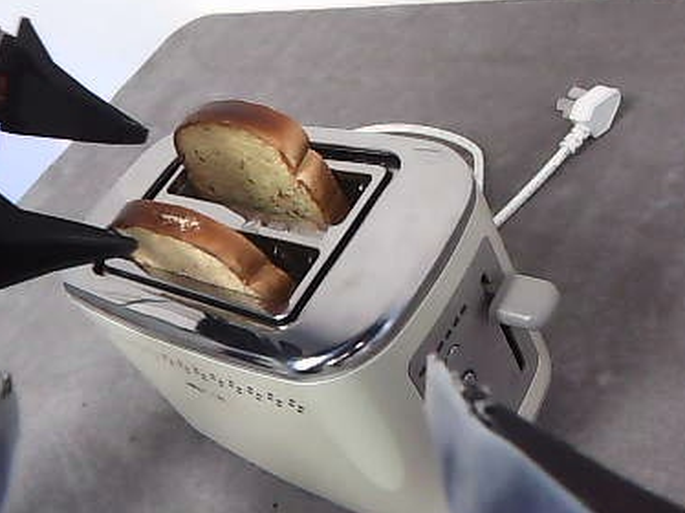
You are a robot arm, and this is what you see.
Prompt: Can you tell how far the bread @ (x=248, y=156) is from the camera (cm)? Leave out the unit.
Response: 45.8

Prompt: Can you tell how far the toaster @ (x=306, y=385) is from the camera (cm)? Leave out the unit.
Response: 37.8

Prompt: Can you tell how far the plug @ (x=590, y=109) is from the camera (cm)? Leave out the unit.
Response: 62.1

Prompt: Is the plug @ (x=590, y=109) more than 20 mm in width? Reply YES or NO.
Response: YES

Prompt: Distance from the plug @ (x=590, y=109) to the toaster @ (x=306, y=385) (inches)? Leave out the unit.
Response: 14.8

